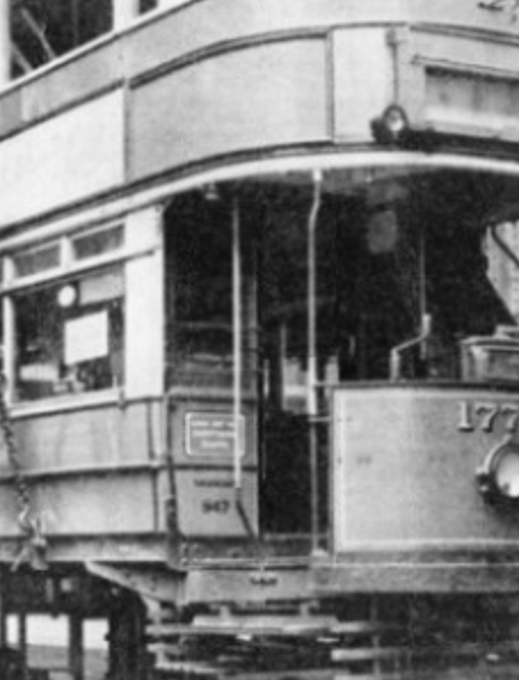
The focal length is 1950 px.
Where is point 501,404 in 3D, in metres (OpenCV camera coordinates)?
(1.27, 0.33, 10.41)

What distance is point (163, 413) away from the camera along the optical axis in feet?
35.0

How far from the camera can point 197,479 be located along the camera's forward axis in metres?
10.7

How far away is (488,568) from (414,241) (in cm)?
208

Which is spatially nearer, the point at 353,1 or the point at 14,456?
the point at 353,1

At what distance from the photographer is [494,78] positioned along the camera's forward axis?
417 inches

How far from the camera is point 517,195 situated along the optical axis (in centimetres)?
1097

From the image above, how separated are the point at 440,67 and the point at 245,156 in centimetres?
113

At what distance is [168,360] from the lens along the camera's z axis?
10.7 meters

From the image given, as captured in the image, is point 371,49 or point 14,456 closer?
point 371,49

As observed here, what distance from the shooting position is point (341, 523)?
33.0 feet

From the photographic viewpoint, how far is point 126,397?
1094 cm

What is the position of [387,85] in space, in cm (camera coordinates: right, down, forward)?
(68, -133, 1025)

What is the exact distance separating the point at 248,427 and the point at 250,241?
1033mm

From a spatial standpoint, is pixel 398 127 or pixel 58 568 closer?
pixel 398 127

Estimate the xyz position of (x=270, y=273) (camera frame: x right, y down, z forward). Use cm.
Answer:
(7, -39, 1145)

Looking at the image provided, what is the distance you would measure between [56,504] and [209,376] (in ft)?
4.79

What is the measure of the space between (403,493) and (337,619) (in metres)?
0.78

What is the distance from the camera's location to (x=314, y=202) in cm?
1092

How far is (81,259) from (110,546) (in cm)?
173

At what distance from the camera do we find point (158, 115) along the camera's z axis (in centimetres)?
1096
